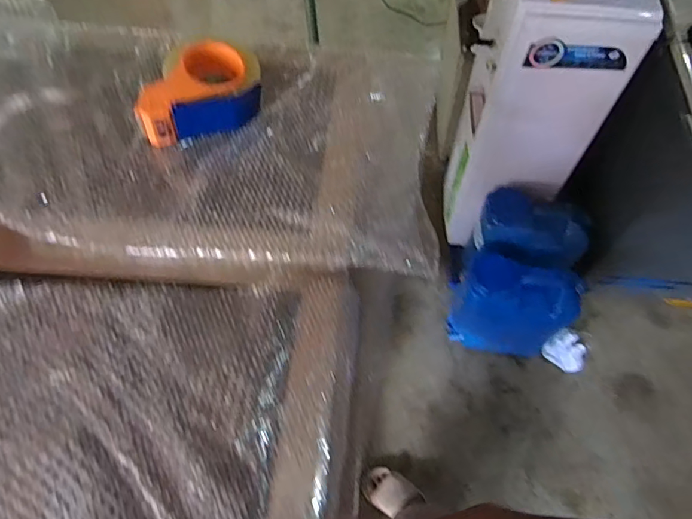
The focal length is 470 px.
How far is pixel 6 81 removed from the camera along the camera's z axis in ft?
2.32

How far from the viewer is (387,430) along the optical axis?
1.44 m

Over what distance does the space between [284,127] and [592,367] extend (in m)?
1.35

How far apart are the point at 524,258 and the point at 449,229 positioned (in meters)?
0.35

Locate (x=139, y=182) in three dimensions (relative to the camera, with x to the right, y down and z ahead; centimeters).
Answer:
(-25.4, -9.5, 61.2)

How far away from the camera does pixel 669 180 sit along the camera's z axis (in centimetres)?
126.4

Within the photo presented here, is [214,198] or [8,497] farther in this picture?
[214,198]

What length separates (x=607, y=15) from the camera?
870 millimetres

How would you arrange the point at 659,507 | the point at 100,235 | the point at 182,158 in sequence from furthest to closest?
the point at 659,507
the point at 182,158
the point at 100,235

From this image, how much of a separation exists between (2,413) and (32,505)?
93mm

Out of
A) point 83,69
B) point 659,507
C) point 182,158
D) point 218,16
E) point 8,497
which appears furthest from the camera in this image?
point 218,16

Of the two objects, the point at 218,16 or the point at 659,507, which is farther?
the point at 218,16

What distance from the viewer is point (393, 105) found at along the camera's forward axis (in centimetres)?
68.1

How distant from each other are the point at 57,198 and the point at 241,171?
209 mm

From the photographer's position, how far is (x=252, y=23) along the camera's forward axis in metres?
2.46

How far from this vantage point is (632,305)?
5.123ft

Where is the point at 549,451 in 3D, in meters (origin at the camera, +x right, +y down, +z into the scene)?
(0.636, 0.600, 1.412)

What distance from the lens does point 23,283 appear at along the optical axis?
0.53 m

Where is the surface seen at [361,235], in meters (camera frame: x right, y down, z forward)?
(0.020, -0.029, 0.582)

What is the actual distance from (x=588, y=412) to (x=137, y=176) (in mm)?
1464

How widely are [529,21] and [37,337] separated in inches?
38.72

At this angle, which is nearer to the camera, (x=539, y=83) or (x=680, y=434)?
(x=539, y=83)

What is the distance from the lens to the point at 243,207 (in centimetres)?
59.4
